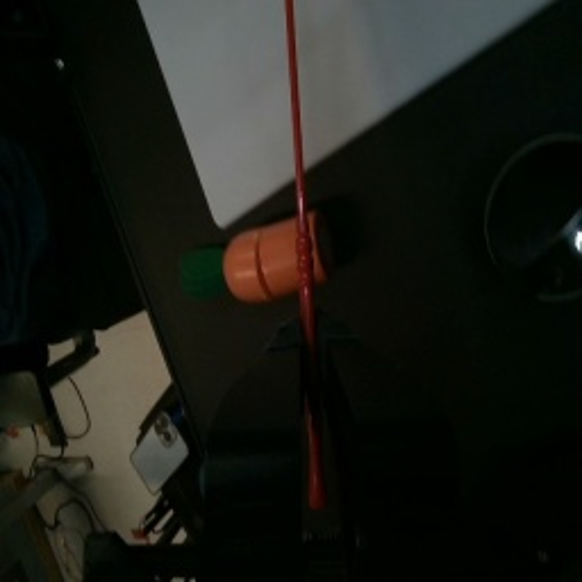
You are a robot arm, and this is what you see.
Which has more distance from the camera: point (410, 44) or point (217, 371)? Point (217, 371).
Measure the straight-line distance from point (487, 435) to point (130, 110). 32.2 centimeters.
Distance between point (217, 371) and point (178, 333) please 4.7 centimeters.
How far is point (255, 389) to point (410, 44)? 17.3 centimeters.
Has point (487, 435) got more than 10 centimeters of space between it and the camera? Yes.
